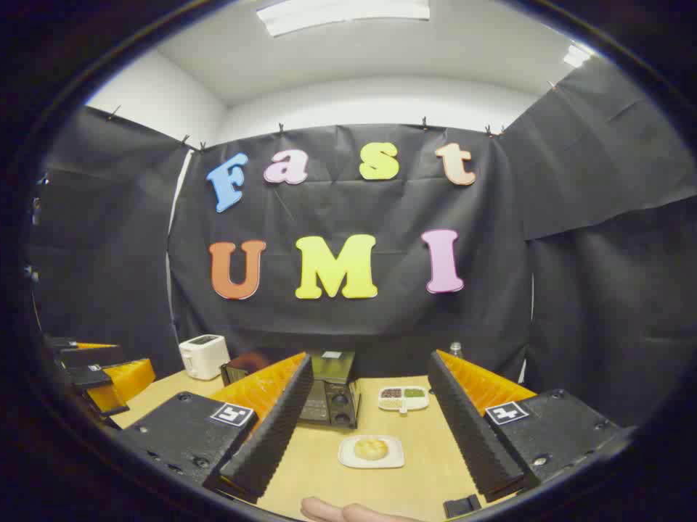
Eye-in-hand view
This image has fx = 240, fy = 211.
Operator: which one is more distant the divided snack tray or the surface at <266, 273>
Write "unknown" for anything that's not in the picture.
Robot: The surface at <266, 273>, it's more distant.
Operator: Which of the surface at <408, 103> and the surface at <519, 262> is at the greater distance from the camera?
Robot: The surface at <408, 103> is further.
